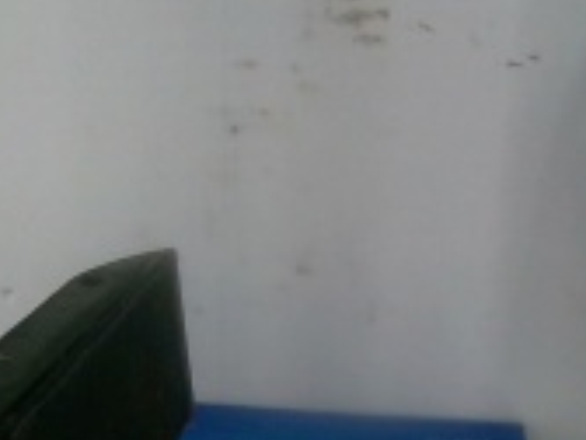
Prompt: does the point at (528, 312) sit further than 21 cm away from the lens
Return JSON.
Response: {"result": true}

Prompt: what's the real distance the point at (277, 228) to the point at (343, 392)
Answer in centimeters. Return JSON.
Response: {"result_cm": 9.1}

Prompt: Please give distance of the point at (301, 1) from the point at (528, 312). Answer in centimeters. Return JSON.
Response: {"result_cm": 18.3}

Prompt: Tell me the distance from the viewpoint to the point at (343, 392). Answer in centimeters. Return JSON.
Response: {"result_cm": 38.8}

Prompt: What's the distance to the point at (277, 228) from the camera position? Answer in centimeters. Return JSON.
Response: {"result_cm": 37.8}

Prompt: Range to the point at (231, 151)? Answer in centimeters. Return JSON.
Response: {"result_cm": 37.5}

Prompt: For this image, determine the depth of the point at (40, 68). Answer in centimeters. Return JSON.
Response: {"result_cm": 38.5}

